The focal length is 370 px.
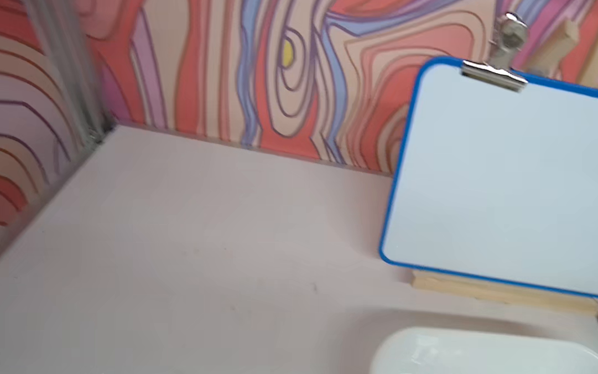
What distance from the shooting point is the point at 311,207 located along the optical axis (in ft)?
1.64

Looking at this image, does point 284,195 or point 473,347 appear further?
point 284,195

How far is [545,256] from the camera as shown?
0.35 m

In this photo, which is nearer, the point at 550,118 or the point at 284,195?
the point at 550,118

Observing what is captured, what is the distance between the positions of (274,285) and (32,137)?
0.32m

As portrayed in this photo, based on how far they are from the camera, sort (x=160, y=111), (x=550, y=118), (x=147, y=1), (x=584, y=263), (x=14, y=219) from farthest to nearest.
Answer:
(x=160, y=111) > (x=147, y=1) > (x=14, y=219) > (x=584, y=263) > (x=550, y=118)

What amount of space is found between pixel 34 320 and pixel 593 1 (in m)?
0.67

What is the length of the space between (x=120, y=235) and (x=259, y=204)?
0.500ft

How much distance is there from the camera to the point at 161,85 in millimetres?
575

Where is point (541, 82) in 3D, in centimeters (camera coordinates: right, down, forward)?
(19.6, -8.1, 27.6)

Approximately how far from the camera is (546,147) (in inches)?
11.71

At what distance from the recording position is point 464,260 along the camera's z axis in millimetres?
374

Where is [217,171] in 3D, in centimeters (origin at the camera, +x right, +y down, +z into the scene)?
(-10.3, -1.6, 54.4)

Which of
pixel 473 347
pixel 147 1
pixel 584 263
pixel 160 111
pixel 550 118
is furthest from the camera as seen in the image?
pixel 160 111

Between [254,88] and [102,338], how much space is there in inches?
12.94

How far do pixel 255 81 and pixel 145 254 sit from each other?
9.70 inches

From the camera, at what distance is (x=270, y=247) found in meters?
0.45

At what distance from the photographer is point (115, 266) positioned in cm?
43.2

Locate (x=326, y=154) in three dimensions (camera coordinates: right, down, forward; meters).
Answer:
(0.046, -0.044, 0.577)

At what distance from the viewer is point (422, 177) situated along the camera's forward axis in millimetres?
344

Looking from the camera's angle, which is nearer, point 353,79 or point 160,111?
point 353,79

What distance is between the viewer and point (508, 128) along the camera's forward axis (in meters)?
0.30

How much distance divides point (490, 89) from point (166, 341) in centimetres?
35.9
